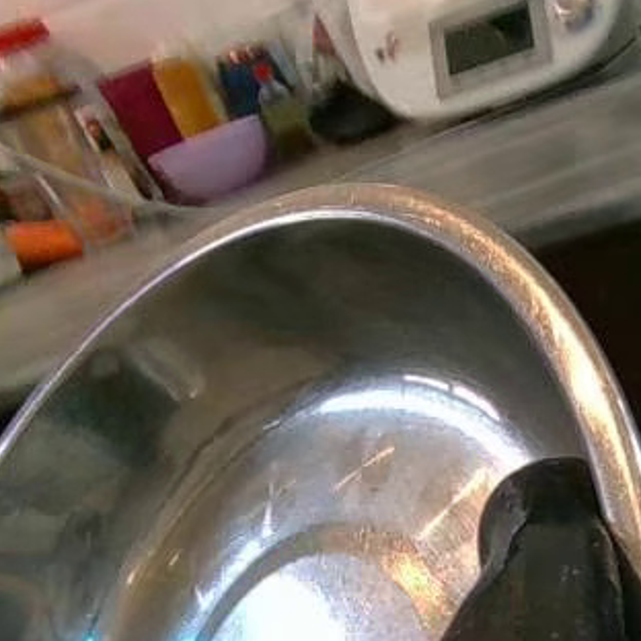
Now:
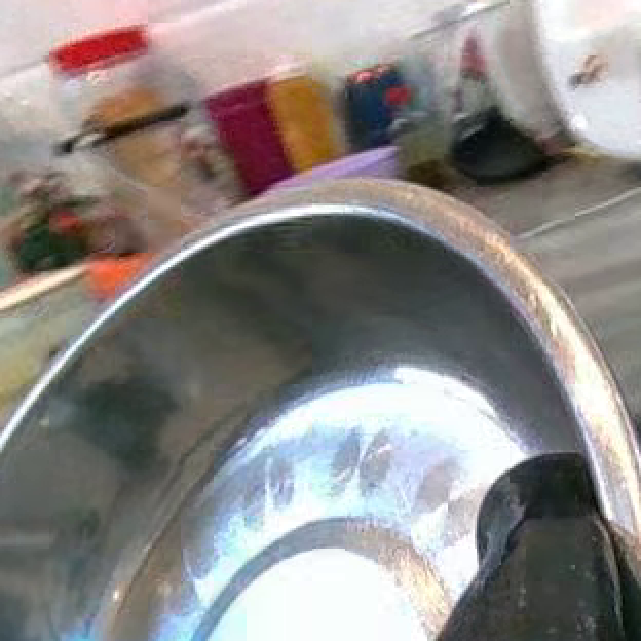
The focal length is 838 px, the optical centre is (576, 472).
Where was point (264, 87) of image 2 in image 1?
[149, 66]
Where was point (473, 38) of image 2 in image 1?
[319, 17]
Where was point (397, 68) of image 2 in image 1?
[260, 46]
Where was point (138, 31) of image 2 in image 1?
[36, 22]
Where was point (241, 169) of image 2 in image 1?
[134, 140]
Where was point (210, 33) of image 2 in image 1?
[100, 21]
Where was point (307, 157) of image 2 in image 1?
[190, 126]
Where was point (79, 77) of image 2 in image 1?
out of view
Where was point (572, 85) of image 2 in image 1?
[376, 57]
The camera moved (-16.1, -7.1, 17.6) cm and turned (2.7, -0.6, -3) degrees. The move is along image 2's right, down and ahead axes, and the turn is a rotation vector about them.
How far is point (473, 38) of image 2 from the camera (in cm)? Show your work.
Match in image 1: (319, 17)
Lens distortion: small
With the camera's turn undone = (319, 17) rotated by (-2.7, 0.6, 3) degrees = (357, 56)
Shift in x = 357 - 473 = -116 px
Pixels from centre = 357 - 576 = -219 px
Depth = (focal length × move right - pixels from centre × move ahead) / shift = (838 × (-16.1) - (-219) × 17.6) / (-116) = (-13491.8 - (-3854.4)) / (-116) = -9637.4 / (-116) = 83.1 cm
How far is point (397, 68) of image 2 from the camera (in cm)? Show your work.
Match in image 1: (260, 46)
Lens distortion: small
With the camera's turn undone = (260, 46) rotated by (-2.7, 0.6, 3) degrees = (298, 81)
Shift in x = 298 - 397 = -99 px
Pixels from centre = 298 - 576 = -278 px
Depth = (focal length × move right - pixels from centre × move ahead) / shift = (838 × (-16.1) - (-278) × 17.6) / (-99) = (-13491.8 - (-4892.8)) / (-99) = -8599 / (-99) = 86.9 cm
